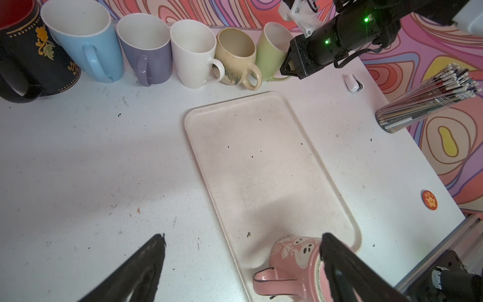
Input: If the gripper and the green mug located at (275,37) were listed in the camera's left-to-right order, would the green mug located at (275,37) come last?
Output: yes
Input: With the camera's rightward direction counted as positive, is the sideways correction the gripper needs to line up with the pink mug located at (294,277) negative or positive?
Output: positive
